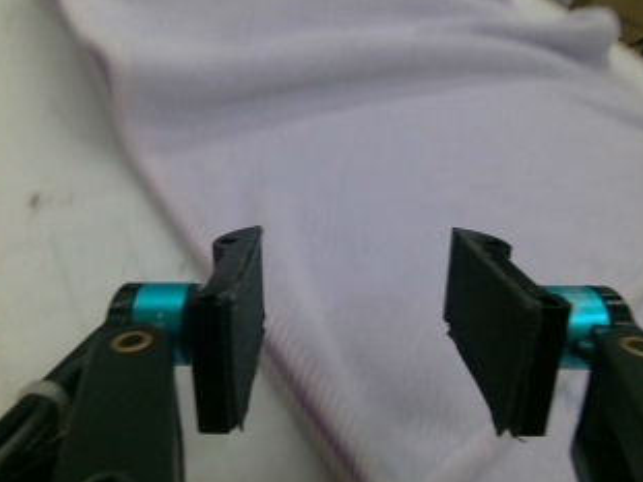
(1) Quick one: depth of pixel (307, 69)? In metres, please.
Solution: ~0.212 metres
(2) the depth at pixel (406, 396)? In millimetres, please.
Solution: ~132 millimetres
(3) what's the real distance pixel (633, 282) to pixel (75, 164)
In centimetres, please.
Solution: ~23.2 centimetres
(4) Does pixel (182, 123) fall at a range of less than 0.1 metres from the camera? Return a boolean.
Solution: false
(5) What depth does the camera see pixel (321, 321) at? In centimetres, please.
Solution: ~14.1 centimetres
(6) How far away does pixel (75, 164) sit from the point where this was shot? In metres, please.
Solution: ~0.154 metres
